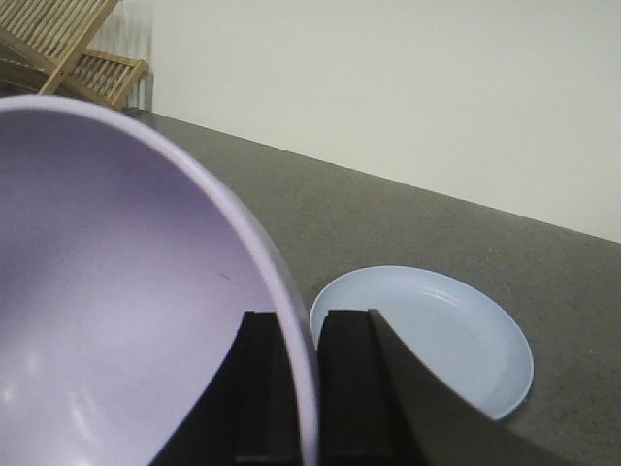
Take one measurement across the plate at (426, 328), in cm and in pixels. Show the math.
Physical span ≈ 22.4 cm
Opposite edges: (325, 287), (533, 373)
Apparent span = √((533 - 325)² + (373 - 287)²) = 225 px
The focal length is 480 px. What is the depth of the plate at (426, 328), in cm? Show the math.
Distance from the camera = focal length · physical span / apparent span = 480 · 22.4 / 225 = 47.8 cm
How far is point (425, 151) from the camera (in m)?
0.86
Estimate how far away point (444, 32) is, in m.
0.78
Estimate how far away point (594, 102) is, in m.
0.71
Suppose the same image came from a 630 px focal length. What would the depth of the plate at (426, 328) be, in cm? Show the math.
Distance from the camera = focal length · physical span / apparent span = 630 · 22.4 / 225 = 62.7 cm
